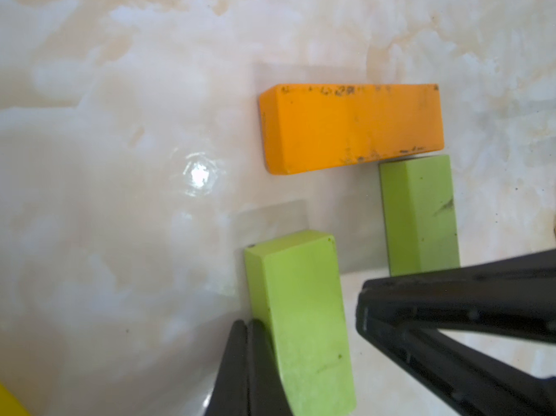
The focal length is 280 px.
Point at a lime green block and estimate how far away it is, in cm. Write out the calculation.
Position in the image: (418, 217)
Edges: (384, 218), (455, 211)
Apparent size = sqrt((455 - 384)^2 + (218 - 211)^2) = 71 px
Physical size: about 3.2 cm
Depth = focal length * physical size / apparent size = 280 * 3.2 / 71 = 12.6 cm
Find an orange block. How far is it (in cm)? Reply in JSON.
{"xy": [351, 127], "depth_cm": 10.3}
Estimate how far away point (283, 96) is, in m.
0.09
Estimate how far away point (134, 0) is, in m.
0.09
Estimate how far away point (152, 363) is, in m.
0.09
